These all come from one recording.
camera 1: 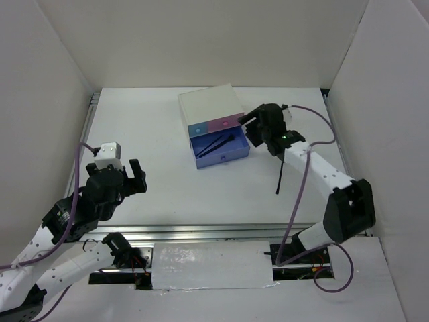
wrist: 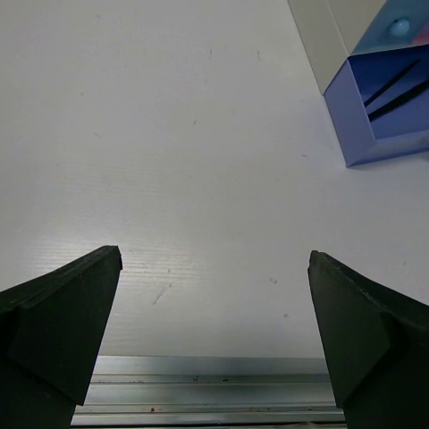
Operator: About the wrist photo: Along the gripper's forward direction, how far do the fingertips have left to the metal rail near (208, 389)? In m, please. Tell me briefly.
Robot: The metal rail near (208, 389): 0.012 meters.
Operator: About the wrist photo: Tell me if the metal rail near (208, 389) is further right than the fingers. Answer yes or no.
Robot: No
